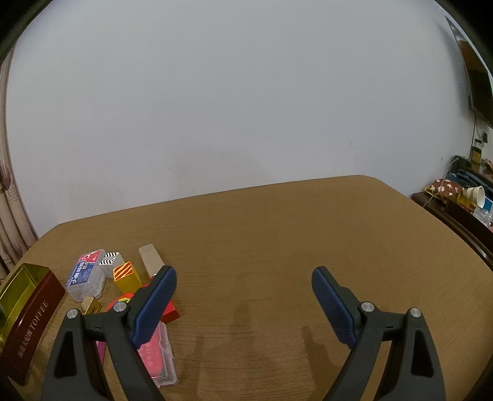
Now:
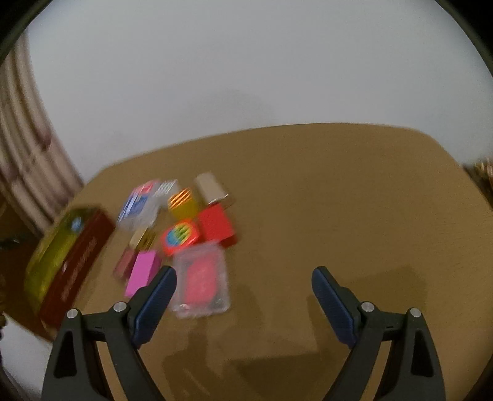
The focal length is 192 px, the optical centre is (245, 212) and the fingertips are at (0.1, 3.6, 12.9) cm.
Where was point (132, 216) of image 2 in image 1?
[80, 283]
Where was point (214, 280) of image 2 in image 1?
[159, 353]
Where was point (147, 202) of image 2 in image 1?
[93, 271]
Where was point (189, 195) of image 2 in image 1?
[131, 268]
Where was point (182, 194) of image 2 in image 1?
[125, 267]
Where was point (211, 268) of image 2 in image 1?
[155, 341]
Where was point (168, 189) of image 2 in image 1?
[112, 261]
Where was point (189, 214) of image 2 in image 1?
[132, 286]
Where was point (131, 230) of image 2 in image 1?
[79, 297]
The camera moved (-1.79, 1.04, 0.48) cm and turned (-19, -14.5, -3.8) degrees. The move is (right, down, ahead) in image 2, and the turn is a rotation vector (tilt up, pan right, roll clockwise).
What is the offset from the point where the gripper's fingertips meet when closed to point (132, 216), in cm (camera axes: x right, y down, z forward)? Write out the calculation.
Same point in image 1: (80, 283)
Lens distortion: too large to triangulate
Estimated depth ≈ 28.0 cm
Right of the camera ≈ -18.8 cm
Down from the camera ≈ 0.6 cm
From the fingertips = (right, down, depth) − fingertips = (-18.8, 0.6, 28.0) − (0.1, 3.6, 12.9) = (-18.9, -3.0, 15.1) cm
Is that point where the fingertips would close? no
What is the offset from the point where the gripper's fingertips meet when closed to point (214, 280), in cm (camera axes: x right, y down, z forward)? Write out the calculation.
Same point in image 1: (159, 353)
Lens distortion: too large to triangulate
Estimated depth ≈ 17.5 cm
Right of the camera ≈ -3.0 cm
Down from the camera ≈ 6.5 cm
From the fingertips = (right, down, depth) − fingertips = (-3.0, 6.5, 17.5) − (0.1, 3.6, 12.9) = (-3.1, 2.9, 4.6) cm
Is that point where the fingertips would close? no
